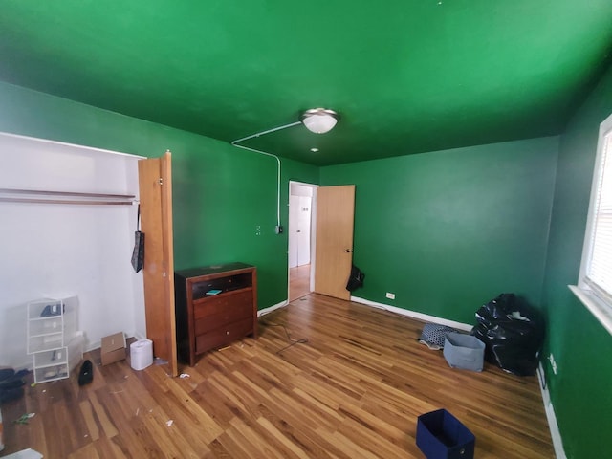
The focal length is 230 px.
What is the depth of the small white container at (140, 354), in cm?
219.8
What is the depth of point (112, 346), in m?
2.301
